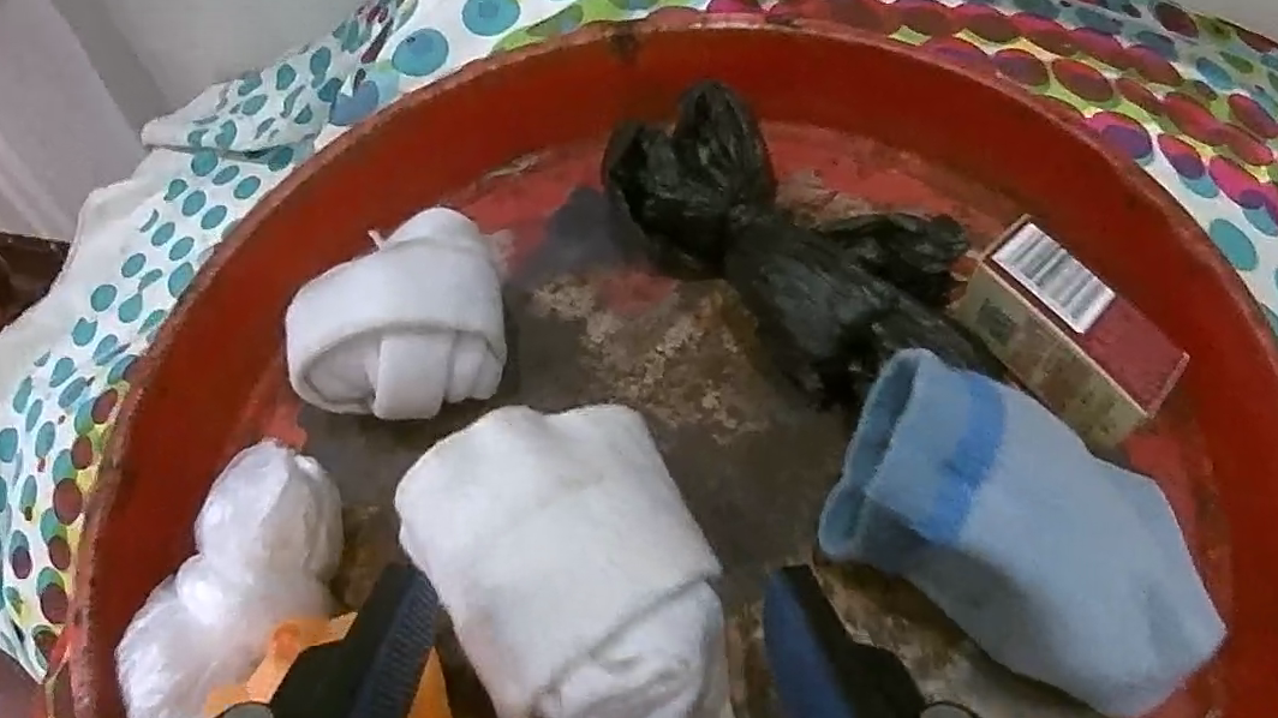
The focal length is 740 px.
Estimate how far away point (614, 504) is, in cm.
13.6
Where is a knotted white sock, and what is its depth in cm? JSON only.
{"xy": [399, 333], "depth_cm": 17.1}
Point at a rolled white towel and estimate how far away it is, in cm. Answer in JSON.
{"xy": [579, 585], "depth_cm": 12.5}
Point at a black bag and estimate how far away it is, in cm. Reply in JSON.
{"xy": [777, 249], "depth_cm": 18.3}
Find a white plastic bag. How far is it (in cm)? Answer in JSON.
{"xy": [237, 597], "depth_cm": 14.4}
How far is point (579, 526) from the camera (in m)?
0.131
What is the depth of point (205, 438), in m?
0.197
